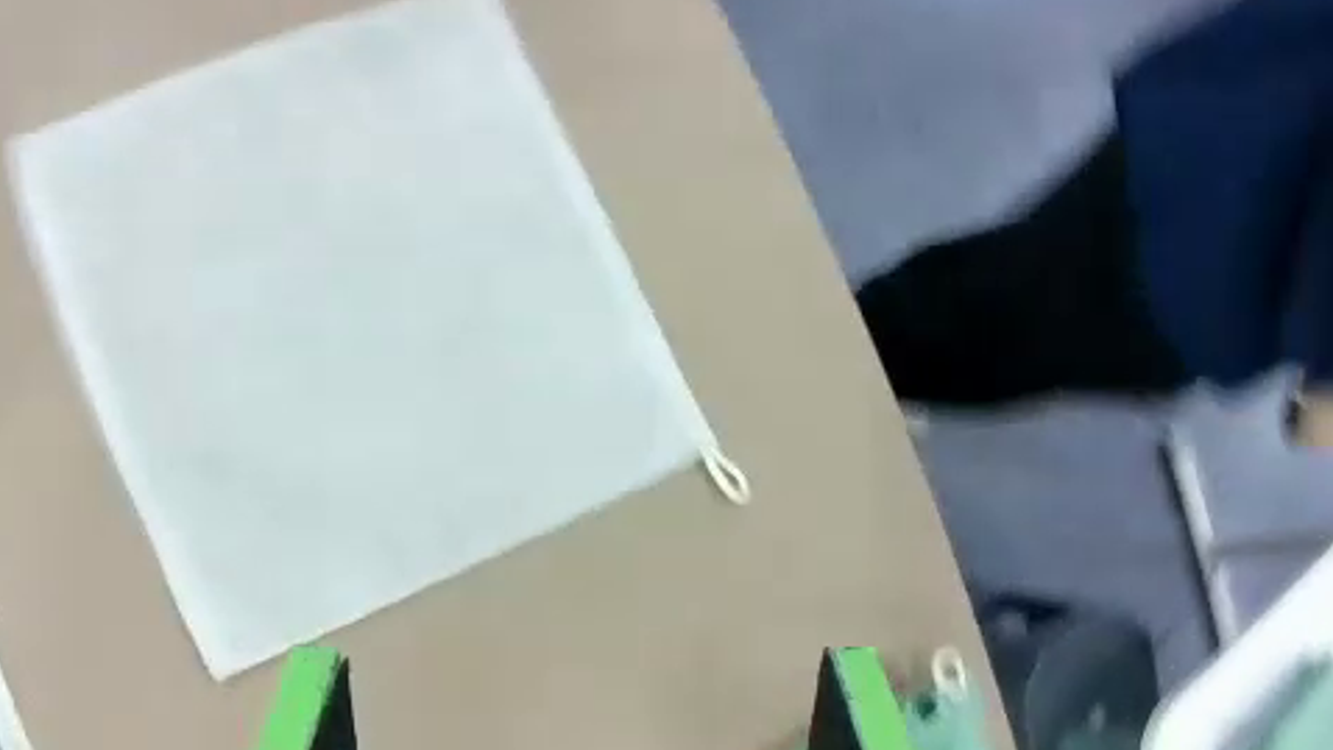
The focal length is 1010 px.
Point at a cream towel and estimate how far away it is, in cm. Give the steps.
Position in the image: (358, 305)
Opposite edges: (95, 420), (600, 203)
Apparent size = sqrt((600 - 95)^2 + (420 - 203)^2) = 550 px
True size ≈ 34.1 cm
Depth = focal length * true size / apparent size = 1010 * 34.1 / 550 = 62.6 cm
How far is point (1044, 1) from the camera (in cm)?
195.2
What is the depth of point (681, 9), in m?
0.683
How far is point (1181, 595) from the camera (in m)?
1.801
